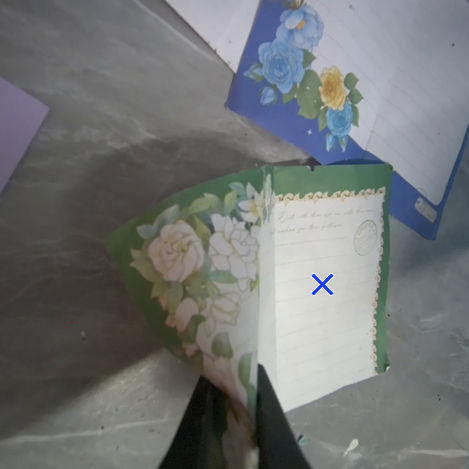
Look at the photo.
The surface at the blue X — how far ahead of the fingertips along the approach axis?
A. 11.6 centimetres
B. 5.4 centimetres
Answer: B
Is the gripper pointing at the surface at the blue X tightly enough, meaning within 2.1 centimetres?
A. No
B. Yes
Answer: A
